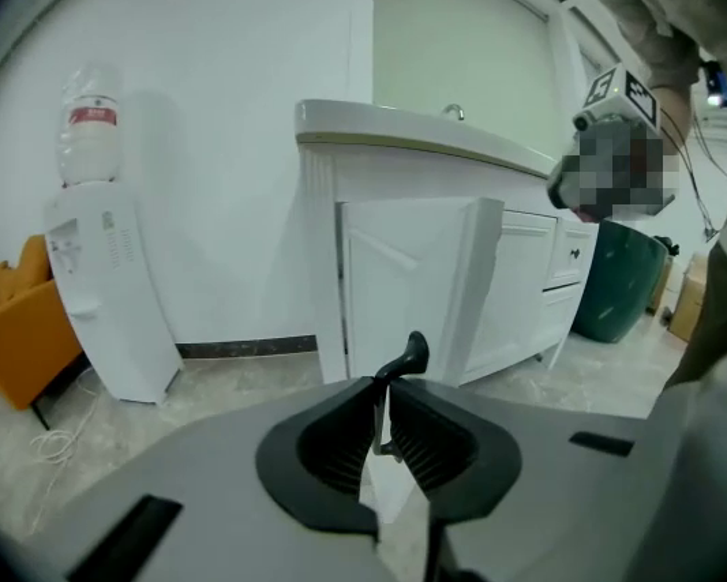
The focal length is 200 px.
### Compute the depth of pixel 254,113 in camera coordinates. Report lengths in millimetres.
562 mm

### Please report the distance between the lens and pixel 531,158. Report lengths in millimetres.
311 mm

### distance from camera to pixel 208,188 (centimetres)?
63.7 cm

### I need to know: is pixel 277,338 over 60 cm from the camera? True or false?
true

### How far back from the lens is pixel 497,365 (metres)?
0.591 m

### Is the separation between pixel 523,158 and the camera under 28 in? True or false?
true

